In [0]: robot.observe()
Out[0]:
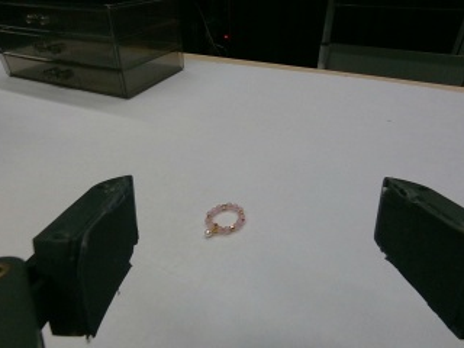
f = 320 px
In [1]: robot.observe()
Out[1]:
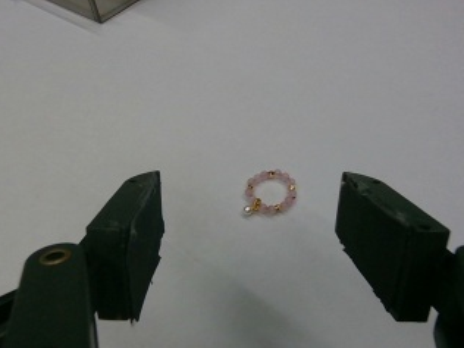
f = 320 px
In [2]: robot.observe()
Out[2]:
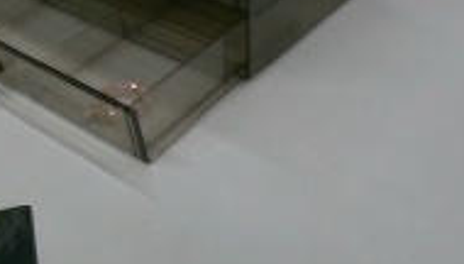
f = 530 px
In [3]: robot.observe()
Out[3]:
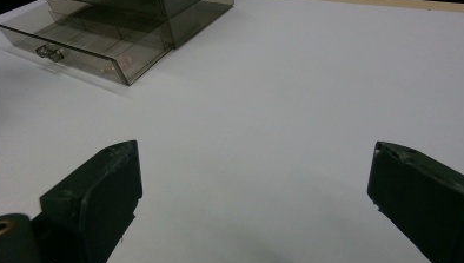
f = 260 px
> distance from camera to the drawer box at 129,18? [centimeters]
29.1 cm.
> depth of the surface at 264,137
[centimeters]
18.8 cm.
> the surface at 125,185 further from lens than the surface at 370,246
Nope.
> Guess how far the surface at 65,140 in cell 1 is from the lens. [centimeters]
18.6 cm.
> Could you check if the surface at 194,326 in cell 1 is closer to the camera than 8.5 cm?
Nope.
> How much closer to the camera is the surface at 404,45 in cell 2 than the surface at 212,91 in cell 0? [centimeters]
10.9 cm.
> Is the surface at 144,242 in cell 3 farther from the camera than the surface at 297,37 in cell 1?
Nope.
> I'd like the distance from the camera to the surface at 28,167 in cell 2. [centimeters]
23.4 cm.
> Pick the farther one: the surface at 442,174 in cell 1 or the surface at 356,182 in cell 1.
The surface at 442,174 in cell 1.
